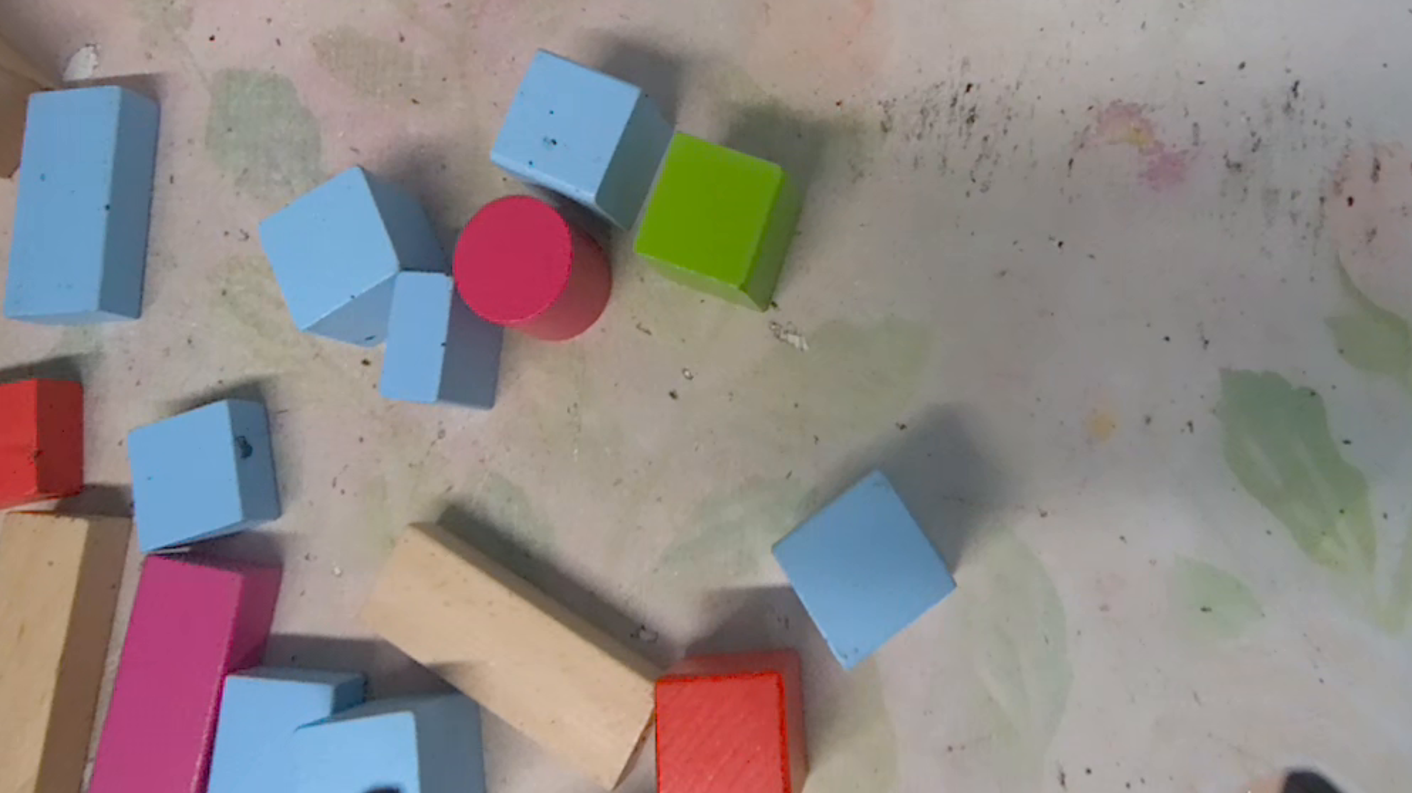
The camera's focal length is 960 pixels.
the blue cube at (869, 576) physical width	3.0 centimeters.
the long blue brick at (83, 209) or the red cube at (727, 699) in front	The red cube.
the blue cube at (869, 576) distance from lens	21.2 centimeters.
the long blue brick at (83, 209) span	6.3 centimeters.
